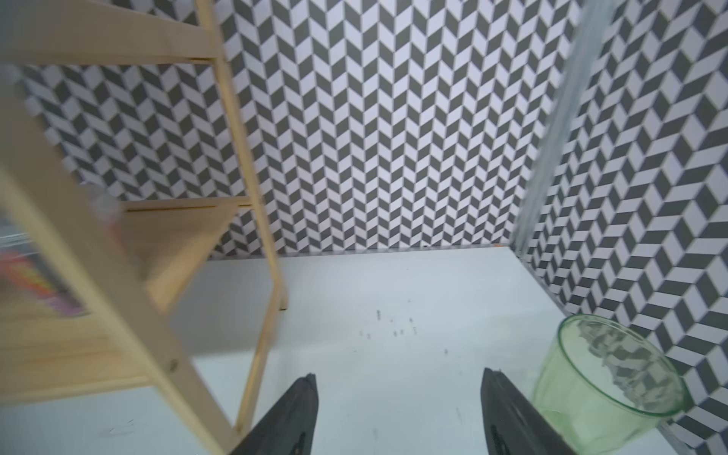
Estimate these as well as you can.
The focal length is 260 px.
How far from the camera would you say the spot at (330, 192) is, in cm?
51.0

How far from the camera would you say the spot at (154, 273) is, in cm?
20.9

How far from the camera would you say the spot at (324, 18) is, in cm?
36.9

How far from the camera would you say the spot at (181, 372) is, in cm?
15.3

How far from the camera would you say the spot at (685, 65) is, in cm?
29.8

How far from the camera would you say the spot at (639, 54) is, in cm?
34.6

